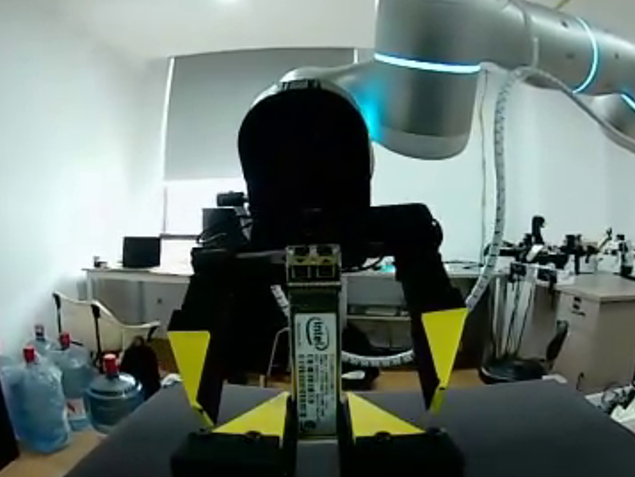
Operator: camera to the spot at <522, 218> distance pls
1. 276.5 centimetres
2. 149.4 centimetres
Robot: 1.
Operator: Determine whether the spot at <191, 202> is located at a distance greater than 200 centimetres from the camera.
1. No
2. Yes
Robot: 2.
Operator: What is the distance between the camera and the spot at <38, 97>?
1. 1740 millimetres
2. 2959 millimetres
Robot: 1.
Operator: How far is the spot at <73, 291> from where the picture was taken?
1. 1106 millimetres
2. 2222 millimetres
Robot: 2.
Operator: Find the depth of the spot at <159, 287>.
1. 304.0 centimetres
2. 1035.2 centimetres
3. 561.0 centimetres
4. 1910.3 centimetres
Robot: 1.
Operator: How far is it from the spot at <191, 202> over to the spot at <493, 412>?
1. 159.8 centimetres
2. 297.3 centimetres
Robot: 2.
